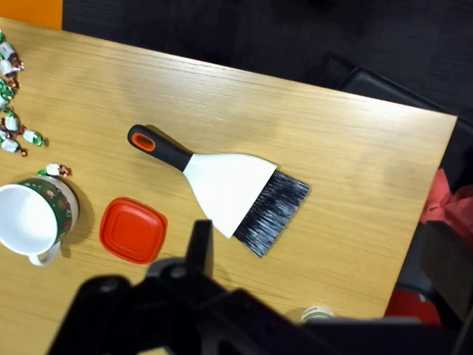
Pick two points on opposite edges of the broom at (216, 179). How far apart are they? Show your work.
Physical size ≈ 29.6 cm
Edges: (133, 126), (287, 224)
Size in the image = √((287 - 133)² + (224 - 126)²) = 183 px
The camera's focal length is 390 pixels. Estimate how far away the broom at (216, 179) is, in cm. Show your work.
Distance from the camera = focal length × physical size / size in the image = 390 × 29.6 / 183 = 63.1 cm
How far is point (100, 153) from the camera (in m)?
0.65
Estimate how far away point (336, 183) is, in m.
0.61
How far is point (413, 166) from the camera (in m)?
0.59
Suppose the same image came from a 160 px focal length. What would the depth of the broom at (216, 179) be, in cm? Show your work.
Distance from the camera = focal length × physical size / size in the image = 160 × 29.6 / 183 = 25.9 cm
